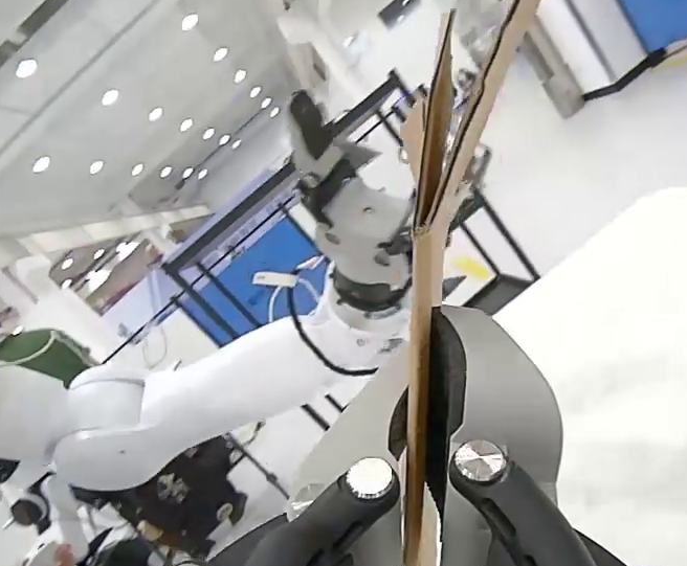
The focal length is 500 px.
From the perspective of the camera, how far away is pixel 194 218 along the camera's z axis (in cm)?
573.9

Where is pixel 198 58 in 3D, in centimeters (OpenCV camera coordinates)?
(-149.0, -232.2, 565.3)

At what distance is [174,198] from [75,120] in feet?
3.856

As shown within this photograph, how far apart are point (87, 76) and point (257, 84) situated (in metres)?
1.655

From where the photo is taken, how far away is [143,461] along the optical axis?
49.4 cm

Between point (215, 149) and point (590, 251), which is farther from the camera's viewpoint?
point (215, 149)

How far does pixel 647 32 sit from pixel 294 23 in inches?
138.86

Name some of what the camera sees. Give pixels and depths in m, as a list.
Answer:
- cardboard [425, 300]: 0.109 m

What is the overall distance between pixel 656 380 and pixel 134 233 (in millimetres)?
5864

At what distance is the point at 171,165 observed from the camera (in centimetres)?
597.0

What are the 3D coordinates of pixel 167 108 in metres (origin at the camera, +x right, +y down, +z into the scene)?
(-1.854, -1.844, 5.829)

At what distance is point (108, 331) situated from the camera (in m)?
5.256

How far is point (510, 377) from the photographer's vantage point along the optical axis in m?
0.095

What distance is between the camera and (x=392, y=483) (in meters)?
0.080

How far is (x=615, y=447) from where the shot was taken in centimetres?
34.2

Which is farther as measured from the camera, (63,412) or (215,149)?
(215,149)

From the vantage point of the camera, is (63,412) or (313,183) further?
(63,412)

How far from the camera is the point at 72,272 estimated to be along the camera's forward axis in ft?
17.949
